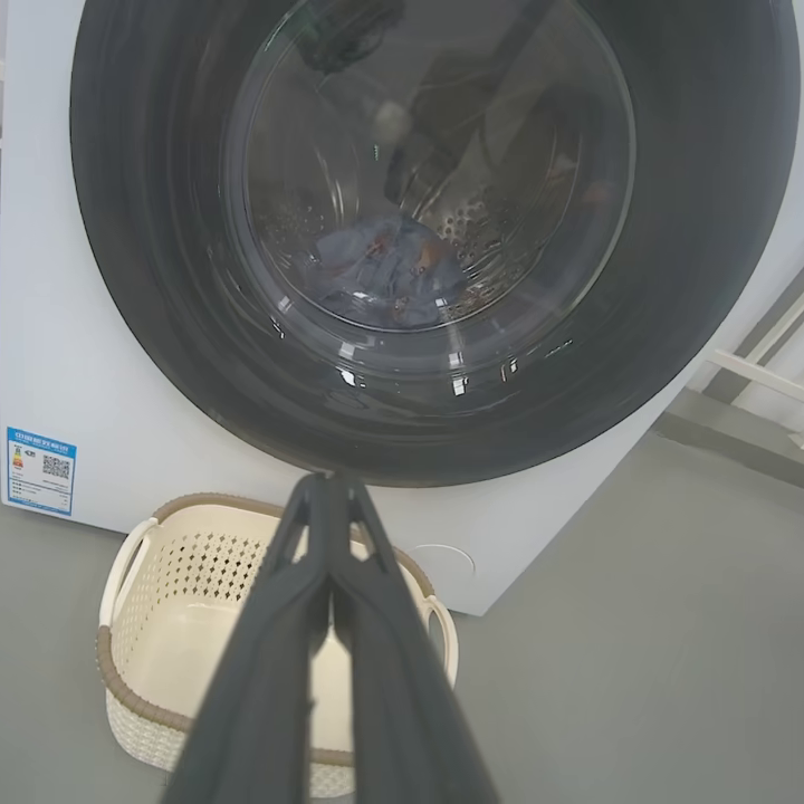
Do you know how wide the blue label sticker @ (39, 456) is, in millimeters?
66 mm
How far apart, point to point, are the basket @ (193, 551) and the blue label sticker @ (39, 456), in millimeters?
173 mm
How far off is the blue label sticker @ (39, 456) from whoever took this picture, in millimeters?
513 mm
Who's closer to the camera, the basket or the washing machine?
The washing machine
